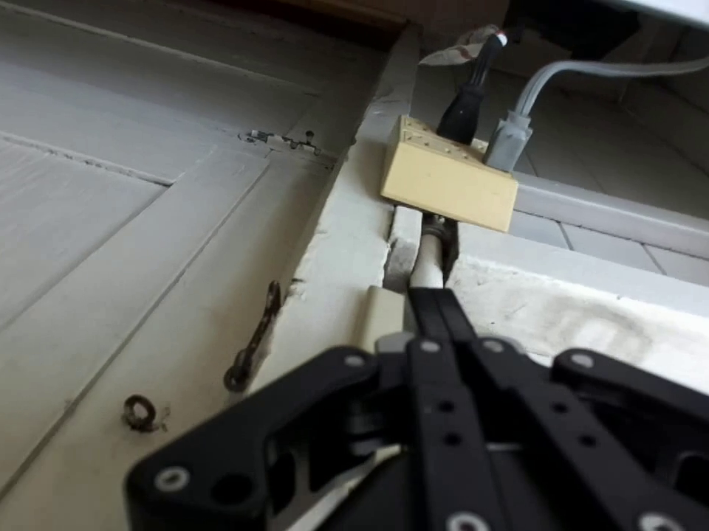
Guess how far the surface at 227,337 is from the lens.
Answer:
approx. 30.0 cm
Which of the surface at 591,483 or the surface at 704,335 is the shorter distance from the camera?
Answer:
the surface at 591,483
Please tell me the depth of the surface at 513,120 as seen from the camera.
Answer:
approx. 35.7 cm
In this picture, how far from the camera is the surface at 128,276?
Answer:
approx. 31.7 cm
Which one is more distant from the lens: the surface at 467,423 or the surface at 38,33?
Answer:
the surface at 38,33
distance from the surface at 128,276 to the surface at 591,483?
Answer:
approx. 29.3 cm
